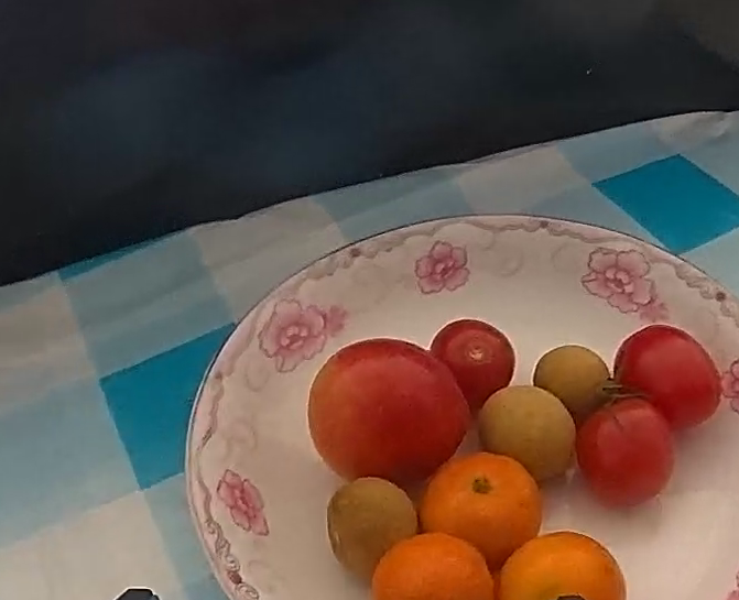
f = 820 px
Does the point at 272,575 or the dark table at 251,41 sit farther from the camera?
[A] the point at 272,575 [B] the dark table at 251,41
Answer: B
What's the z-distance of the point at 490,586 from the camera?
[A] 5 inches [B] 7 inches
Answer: B
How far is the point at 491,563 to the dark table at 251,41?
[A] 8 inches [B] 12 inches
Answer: A
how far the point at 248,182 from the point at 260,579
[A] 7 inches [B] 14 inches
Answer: A
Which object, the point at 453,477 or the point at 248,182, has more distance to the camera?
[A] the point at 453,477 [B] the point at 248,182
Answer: B
